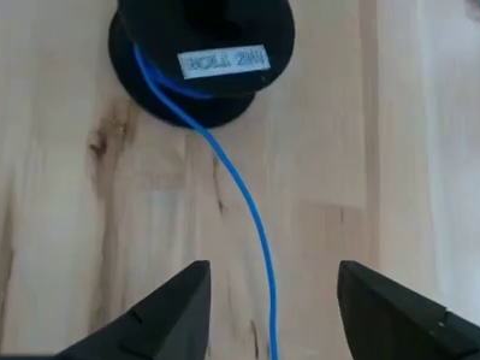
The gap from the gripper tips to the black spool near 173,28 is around 9.1 cm.
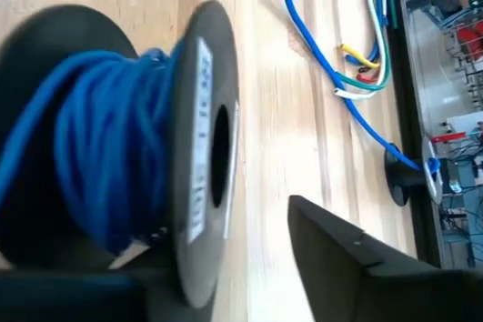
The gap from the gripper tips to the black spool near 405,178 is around 24.2 cm.
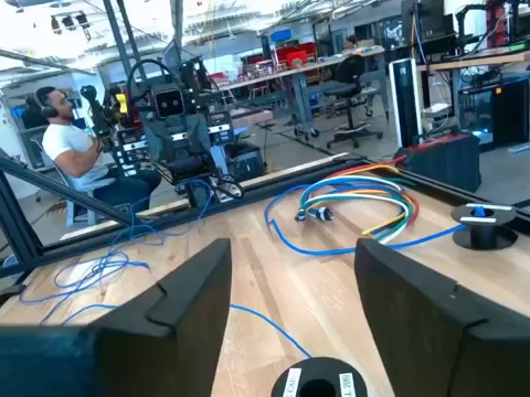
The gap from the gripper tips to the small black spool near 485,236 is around 39.4 cm.
